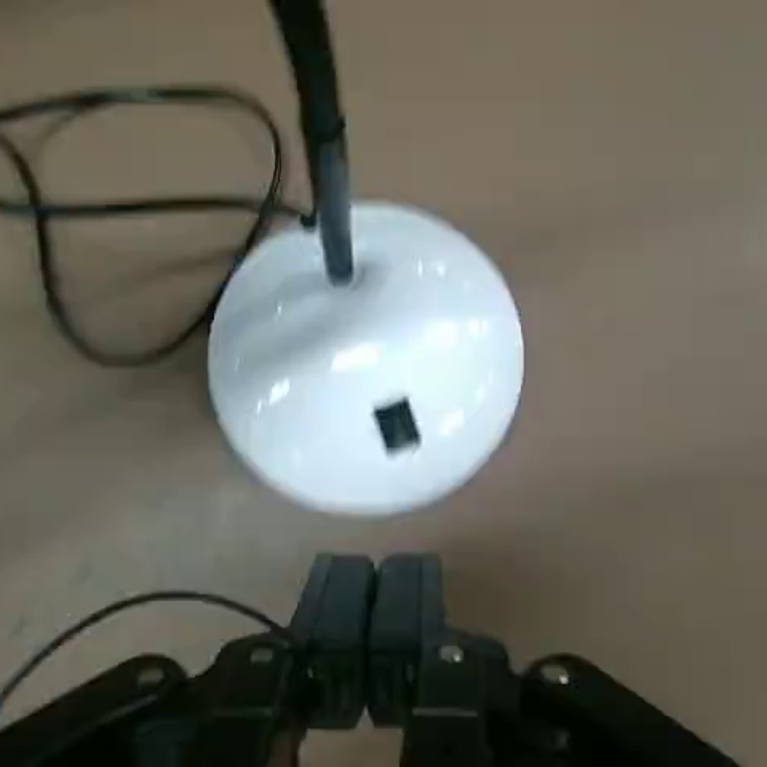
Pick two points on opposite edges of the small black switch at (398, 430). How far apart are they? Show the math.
Physical span ≈ 1.9 cm
Endpoints: (389, 403), (405, 448)
Span in the image = √((405 − 389)² + (448 − 403)²) = 48 px
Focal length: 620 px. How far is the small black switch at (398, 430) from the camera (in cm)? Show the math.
Depth = focal length × physical span ÷ span in the image = 620 × 1.9 ÷ 48 = 24.5 cm
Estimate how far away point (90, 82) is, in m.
0.295
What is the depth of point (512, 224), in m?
0.296
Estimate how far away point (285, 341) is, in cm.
26.6
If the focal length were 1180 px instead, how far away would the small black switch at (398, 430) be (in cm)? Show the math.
Depth = focal length × physical span ÷ span in the image = 1180 × 1.9 ÷ 48 = 46.7 cm
